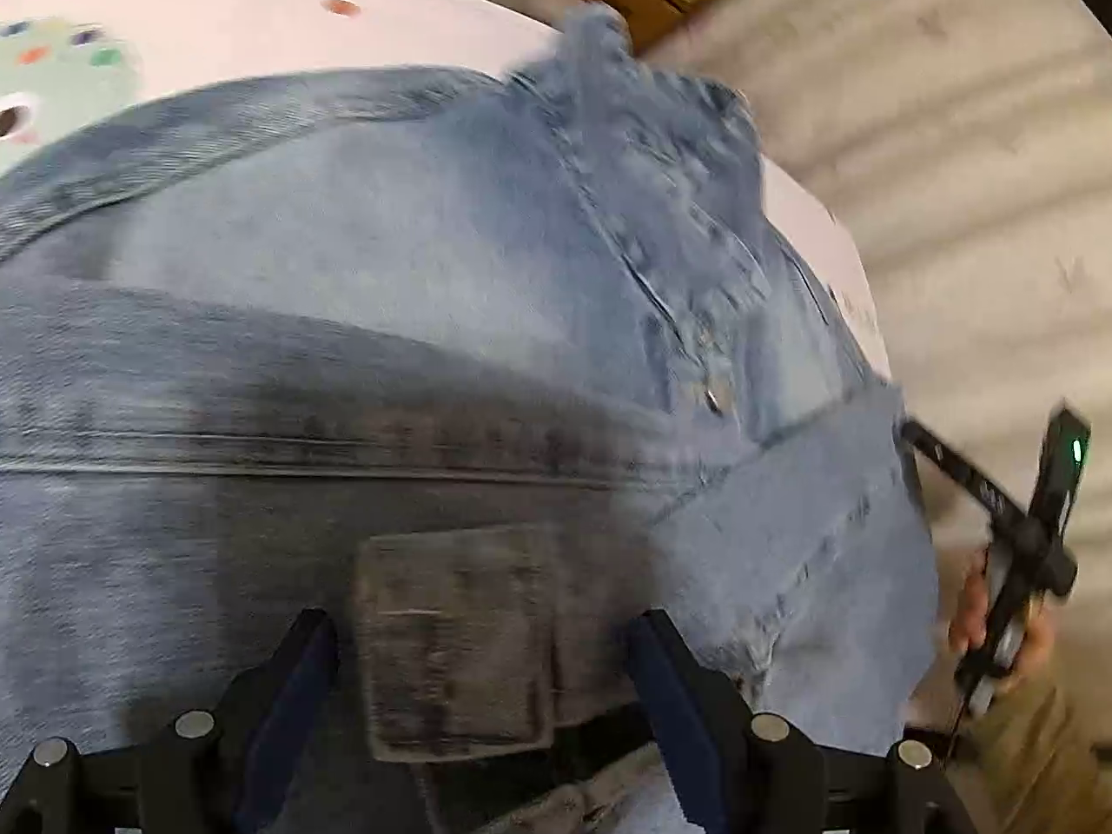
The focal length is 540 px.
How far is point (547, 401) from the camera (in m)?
0.152
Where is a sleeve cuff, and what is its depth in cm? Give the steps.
Pixel: (460, 643)
Edge pixels: (358, 650), (553, 639)
Size in the image = √((553 - 358)² + (650 - 639)²) = 195 px
Actual size ≈ 4.1 cm
Depth = focal length · actual size / size in the image = 540 · 4.1 / 195 = 11.4 cm
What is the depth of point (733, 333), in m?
0.211
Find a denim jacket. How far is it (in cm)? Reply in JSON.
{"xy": [274, 347], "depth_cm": 11.3}
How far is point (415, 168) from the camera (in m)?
0.146
